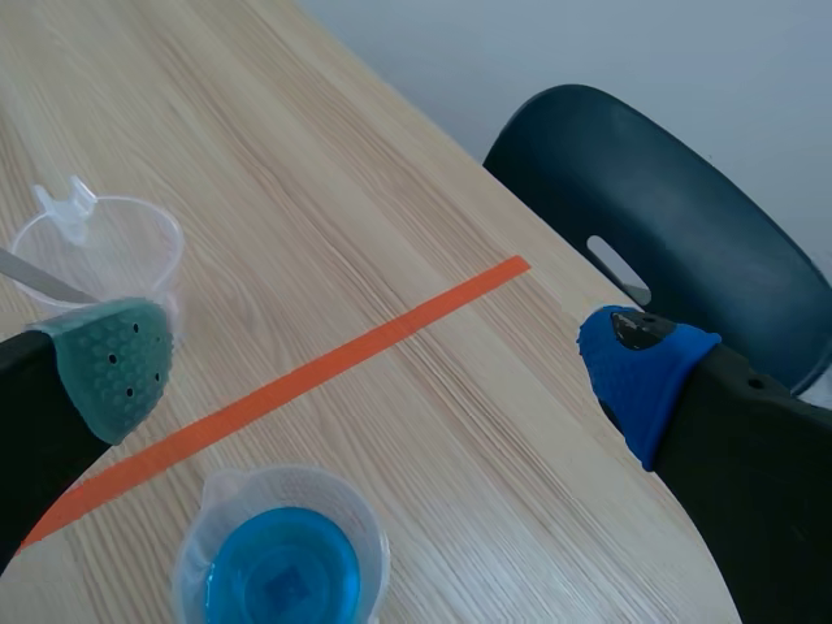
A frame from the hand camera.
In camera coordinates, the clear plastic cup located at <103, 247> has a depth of 0.35 m.
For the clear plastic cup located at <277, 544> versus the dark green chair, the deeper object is the dark green chair.
